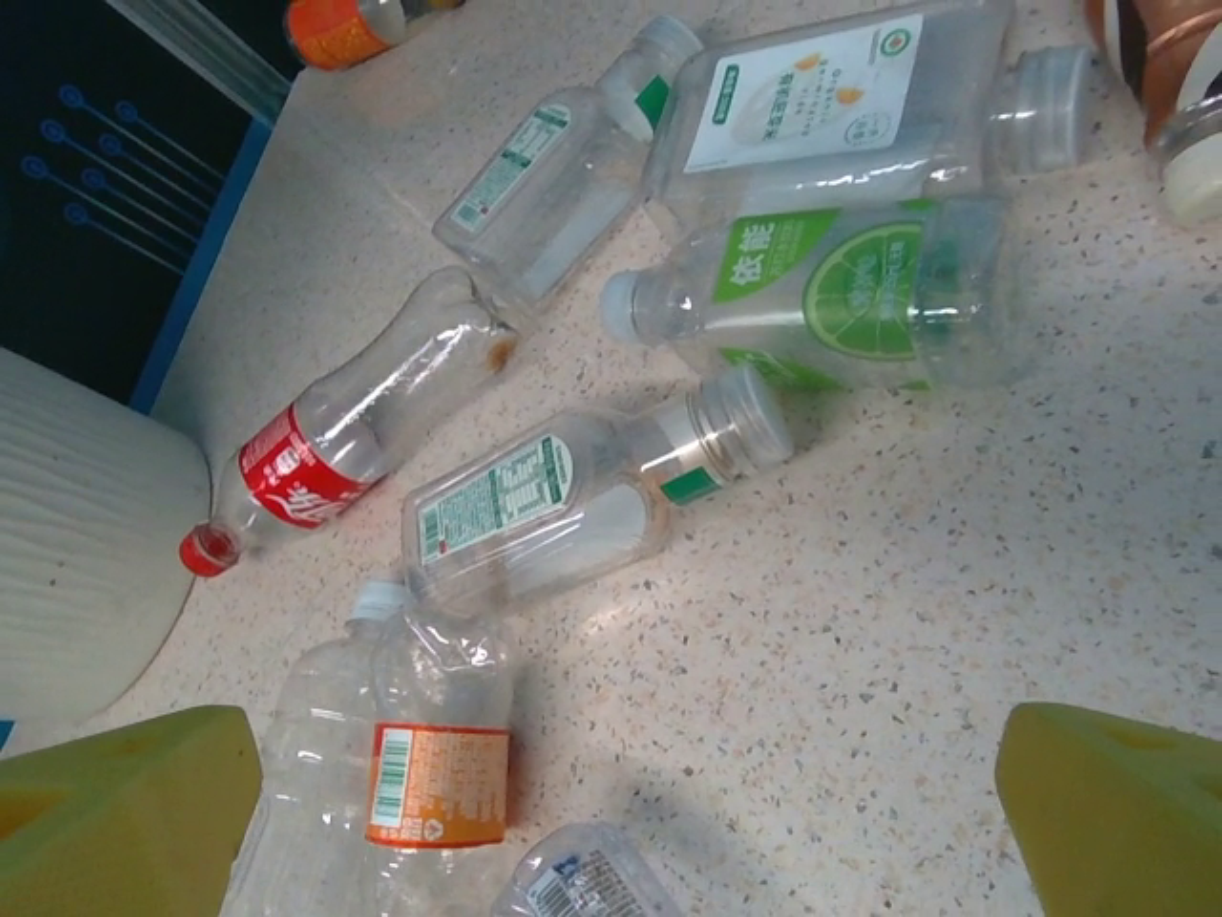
(1) Picture the camera frozen in place: which way must the brown bottle @ (1159,42) move to reach the horizontal centre of the image? Return JSON.
Solution: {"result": "left"}
(2) Is the lime-labelled bottle @ (898,295) narrower than 4 centimetres or not? Return JSON.
Solution: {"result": false}
(3) Someone wants to drag the brown bottle @ (1159,42) to the lime-labelled bottle @ (898,295). Do they drag it right or left in the picture? Return JSON.
Solution: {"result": "left"}
(4) in the photo, does the brown bottle @ (1159,42) have to go down or up to get to the lime-labelled bottle @ (898,295)? Return JSON.
Solution: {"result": "down"}
